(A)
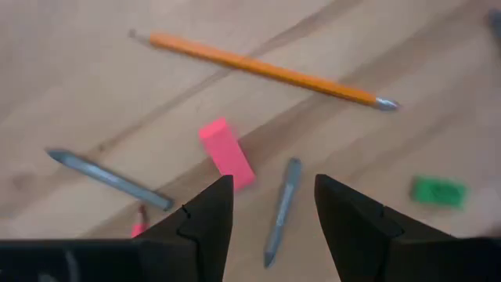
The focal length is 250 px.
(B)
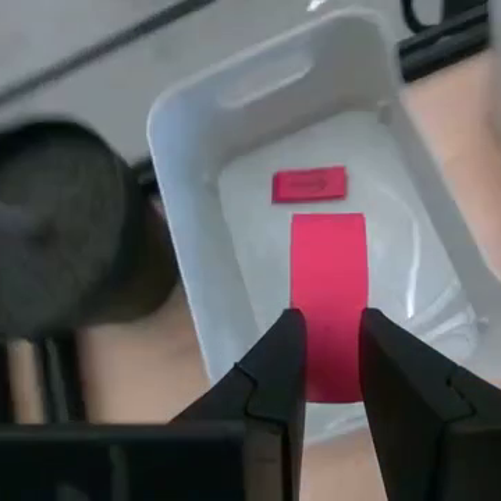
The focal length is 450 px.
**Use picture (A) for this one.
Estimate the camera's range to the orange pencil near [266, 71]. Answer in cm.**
17.4 cm

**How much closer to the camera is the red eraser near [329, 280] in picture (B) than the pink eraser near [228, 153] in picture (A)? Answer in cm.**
7.4 cm

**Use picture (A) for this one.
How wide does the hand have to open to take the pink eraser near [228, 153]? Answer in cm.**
2.1 cm

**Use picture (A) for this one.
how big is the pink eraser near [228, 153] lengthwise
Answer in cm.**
5.2 cm

